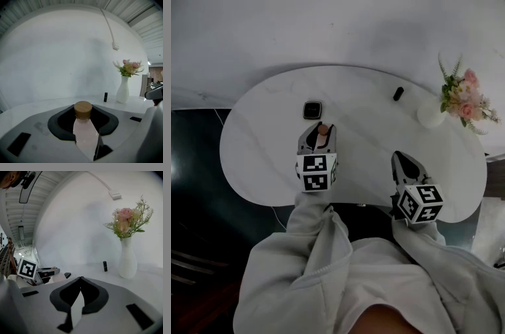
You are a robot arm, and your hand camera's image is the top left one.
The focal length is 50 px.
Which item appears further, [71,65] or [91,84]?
[91,84]

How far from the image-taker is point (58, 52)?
1.191 ft

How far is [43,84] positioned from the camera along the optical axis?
366 mm

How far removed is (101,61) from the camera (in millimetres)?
438

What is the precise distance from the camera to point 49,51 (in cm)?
34.7

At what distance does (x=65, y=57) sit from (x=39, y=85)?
0.35 meters

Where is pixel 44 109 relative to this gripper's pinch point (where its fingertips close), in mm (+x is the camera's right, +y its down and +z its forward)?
(-234, 117, 119)

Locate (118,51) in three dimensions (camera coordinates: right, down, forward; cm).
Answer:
(47.3, -38.0, 46.4)

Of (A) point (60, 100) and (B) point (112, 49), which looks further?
(B) point (112, 49)

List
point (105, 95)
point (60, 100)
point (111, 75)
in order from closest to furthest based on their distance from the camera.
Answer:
point (105, 95)
point (60, 100)
point (111, 75)

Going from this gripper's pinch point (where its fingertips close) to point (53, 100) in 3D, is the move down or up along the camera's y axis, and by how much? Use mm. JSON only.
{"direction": "down", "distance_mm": 103}

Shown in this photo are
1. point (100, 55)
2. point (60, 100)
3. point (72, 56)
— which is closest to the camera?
point (60, 100)

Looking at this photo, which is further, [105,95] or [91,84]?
[91,84]

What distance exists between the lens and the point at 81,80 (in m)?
0.42

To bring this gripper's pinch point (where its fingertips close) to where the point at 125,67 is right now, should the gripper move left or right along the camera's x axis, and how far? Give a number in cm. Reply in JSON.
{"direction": "right", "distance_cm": 28.4}

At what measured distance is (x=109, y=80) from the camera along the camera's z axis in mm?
472

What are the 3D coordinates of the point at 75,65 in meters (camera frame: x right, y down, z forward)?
(-0.048, -0.136, 0.402)

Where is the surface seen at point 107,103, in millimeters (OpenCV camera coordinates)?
(183, 159, 298)

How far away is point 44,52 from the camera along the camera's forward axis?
1.111 ft

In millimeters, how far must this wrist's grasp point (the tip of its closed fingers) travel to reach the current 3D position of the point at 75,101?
260

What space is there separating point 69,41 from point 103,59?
0.37 metres

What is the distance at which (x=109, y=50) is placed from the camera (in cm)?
44.2

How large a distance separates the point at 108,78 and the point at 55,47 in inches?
23.48

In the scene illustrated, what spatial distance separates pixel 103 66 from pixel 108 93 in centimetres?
29.7

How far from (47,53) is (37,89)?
35.0 cm

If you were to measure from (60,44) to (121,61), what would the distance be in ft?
2.36

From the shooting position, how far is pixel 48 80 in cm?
37.2
